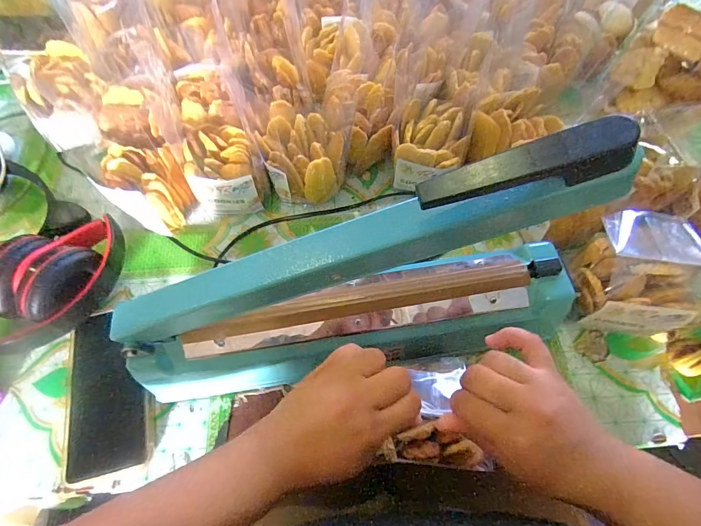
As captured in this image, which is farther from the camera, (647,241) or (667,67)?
(667,67)

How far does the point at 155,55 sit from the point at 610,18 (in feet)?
1.850

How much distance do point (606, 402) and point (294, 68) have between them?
495mm

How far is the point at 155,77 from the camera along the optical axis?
0.462 m

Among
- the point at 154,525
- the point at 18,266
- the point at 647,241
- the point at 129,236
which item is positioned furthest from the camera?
the point at 129,236

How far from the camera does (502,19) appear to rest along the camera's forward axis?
0.485 metres

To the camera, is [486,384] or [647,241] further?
[647,241]

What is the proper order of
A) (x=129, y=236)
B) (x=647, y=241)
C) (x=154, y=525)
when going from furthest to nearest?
(x=129, y=236) > (x=647, y=241) > (x=154, y=525)

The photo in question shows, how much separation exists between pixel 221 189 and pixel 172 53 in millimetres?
204

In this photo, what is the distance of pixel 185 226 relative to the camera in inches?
18.83

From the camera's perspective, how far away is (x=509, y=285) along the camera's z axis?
0.348m

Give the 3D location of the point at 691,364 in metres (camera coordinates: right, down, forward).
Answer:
(0.330, 0.098, 0.376)

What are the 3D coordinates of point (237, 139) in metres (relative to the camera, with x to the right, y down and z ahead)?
(-0.126, -0.138, 0.435)

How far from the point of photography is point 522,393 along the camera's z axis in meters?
0.238

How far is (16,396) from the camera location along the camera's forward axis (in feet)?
1.304

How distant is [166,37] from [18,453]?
1.615ft

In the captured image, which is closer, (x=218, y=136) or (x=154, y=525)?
(x=154, y=525)

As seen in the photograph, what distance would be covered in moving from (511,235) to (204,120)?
38.3 cm

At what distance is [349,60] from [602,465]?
0.474 m

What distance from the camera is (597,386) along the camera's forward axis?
376mm

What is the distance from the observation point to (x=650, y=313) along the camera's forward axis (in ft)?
1.095

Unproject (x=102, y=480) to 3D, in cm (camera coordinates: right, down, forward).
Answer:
(-23.0, 20.3, 36.2)

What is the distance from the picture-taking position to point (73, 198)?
0.498 meters
